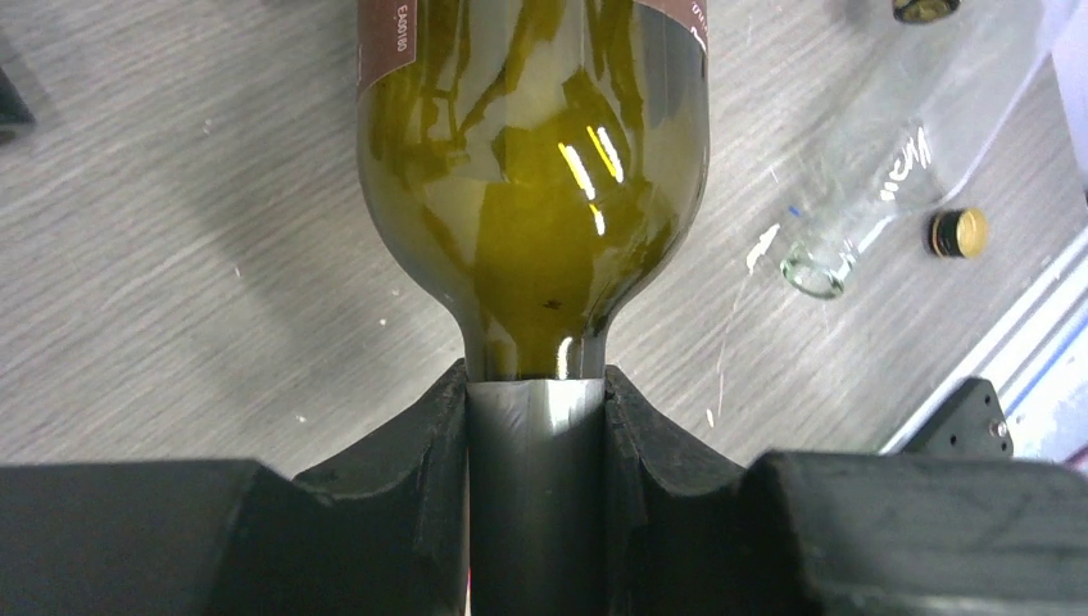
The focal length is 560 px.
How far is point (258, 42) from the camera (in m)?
0.183
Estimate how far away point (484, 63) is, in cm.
9.4
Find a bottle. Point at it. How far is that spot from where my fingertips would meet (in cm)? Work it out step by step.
Where the fingertips would meet: pixel (534, 378), depth ≈ 14.9 cm
Bottle: pixel (912, 128), depth ≈ 25.6 cm
Forward = object depth − fingertip depth = 25.6 − 14.9 = 10.7 cm
Right of the fingertips ≈ 17.5 cm
Down from the fingertips ≈ -10.3 cm
Distance = √(forward² + right² + down²) = √(10.7² + 17.5² + (-10.3)²) = 23.0 cm
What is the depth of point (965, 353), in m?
0.357
